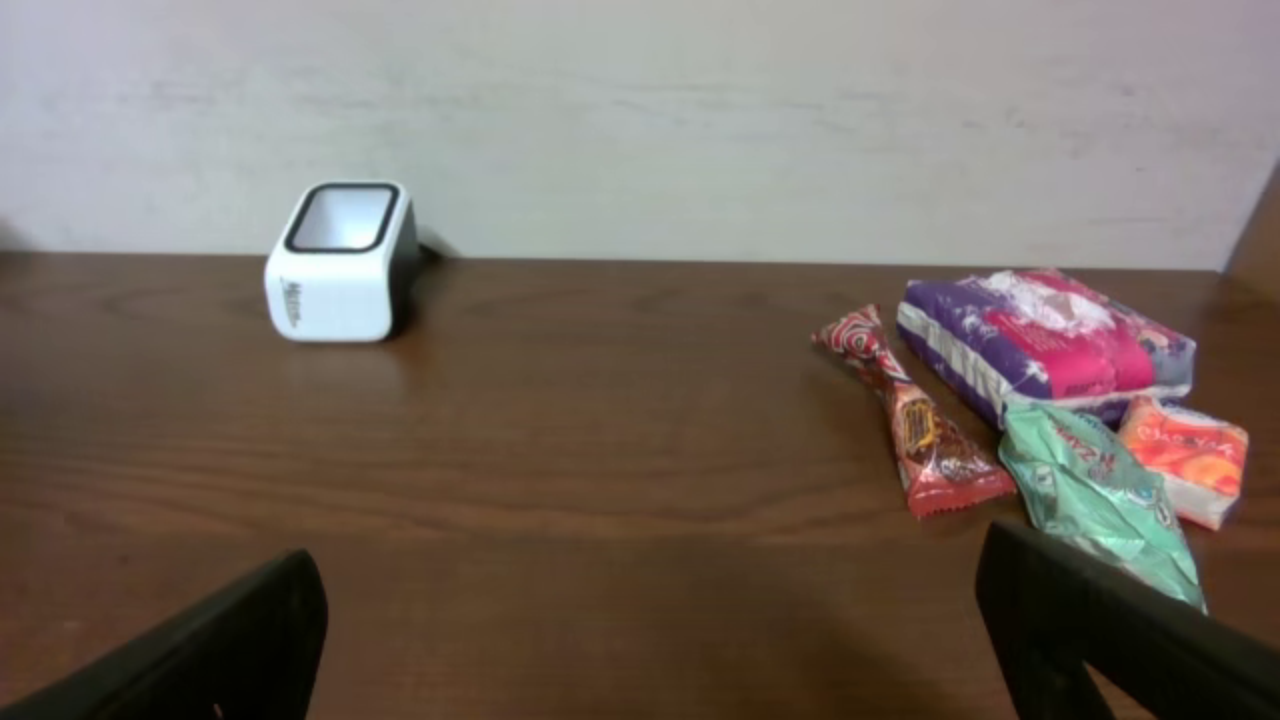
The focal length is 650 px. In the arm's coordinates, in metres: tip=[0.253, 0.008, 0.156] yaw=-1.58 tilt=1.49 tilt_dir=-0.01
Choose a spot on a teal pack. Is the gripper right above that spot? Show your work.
Teal pack: at (1095, 497)
Going straight down, the gripper lands: below the image
Error right in the image ≈ 0.209 m
Error up in the image ≈ 0.160 m
Image right, in the arm's axes = (cos(yaw), sin(yaw)) = (cos(-1.58), sin(-1.58)) = (-0.009, -1.000)
Image up, in the arm's axes = (-sin(yaw), cos(yaw)) = (1.000, -0.009)
Move = error right × image right + error up × image up = 0.209 × (-0.009, -1.000) + 0.160 × (1.000, -0.009) = (0.158, -0.210) m
Goal = tip + move = (0.253, 0.008) + (0.158, -0.210) = (0.411, -0.202) m
Distance to move = √(0.158² + (-0.210)²) = 0.263 m
Lined up (within 0.02 m)? 0.263 ≥ 0.02, so no
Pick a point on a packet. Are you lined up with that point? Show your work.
Packet: at (953, 477)
Going straight down, the gripper lands: below the image
Error right in the image ≈ 0.165 m
Error up in the image ≈ 0.198 m
Image right, in the arm's axes = (cos(yaw), sin(yaw)) = (cos(-1.58), sin(-1.58)) = (-0.009, -1.000)
Image up, in the arm's axes = (-sin(yaw), cos(yaw)) = (1.000, -0.009)
Move = error right × image right + error up × image up = 0.165 × (-0.009, -1.000) + 0.198 × (1.000, -0.009) = (0.197, -0.167) m
Goal = tip + move = (0.253, 0.008) + (0.197, -0.167) = (0.450, -0.159) m
Distance to move = √(0.197² + (-0.167)²) = 0.258 m
Lined up (within 0.02 m)? 0.258 ≥ 0.02, so no
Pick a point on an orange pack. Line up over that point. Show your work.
Orange pack: at (1189, 447)
Going straight down, the gripper lands: below the image
Error right in the image ≈ 0.292 m
Error up in the image ≈ 0.211 m
Image right, in the arm's axes = (cos(yaw), sin(yaw)) = (cos(-1.58), sin(-1.58)) = (-0.009, -1.000)
Image up, in the arm's axes = (-sin(yaw), cos(yaw)) = (1.000, -0.009)
Move = error right × image right + error up × image up = 0.292 × (-0.009, -1.000) + 0.211 × (1.000, -0.009) = (0.208, -0.294) m
Goal = tip + move = (0.253, 0.008) + (0.208, -0.294) = (0.461, -0.286) m
Distance to move = √(0.208² + (-0.294)²) = 0.360 m
Lined up to begin with (within 0.02 m)? 0.360 ≥ 0.02, so no
